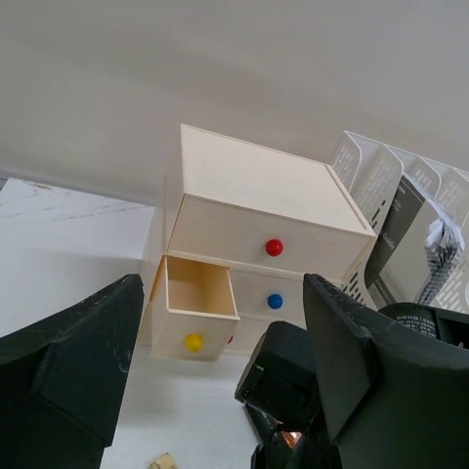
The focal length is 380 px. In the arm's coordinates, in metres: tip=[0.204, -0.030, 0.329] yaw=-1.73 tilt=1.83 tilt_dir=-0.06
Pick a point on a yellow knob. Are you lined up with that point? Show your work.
Yellow knob: pixel (194, 342)
Going straight down, the gripper lands: below the image
Gap right in the image ≈ 0.035 m
Gap up in the image ≈ 0.141 m
Image right, in the arm's axes = (cos(yaw), sin(yaw)) = (cos(-1.73), sin(-1.73)) = (-0.159, -0.987)
Image up, in the arm's axes = (-sin(yaw), cos(yaw)) = (0.987, -0.159)
Move = gap right * image right + gap up * image up = 0.035 * (-0.159, -0.987) + 0.141 * (0.987, -0.159) = (0.134, -0.057) m
Target = tip + move = (0.204, -0.030) + (0.134, -0.057) = (0.338, -0.087) m
Distance to move = sqrt(0.134^2 + (-0.057)^2) = 0.146 m
Lined up (within 0.02 m)? 0.146 >= 0.02, so no
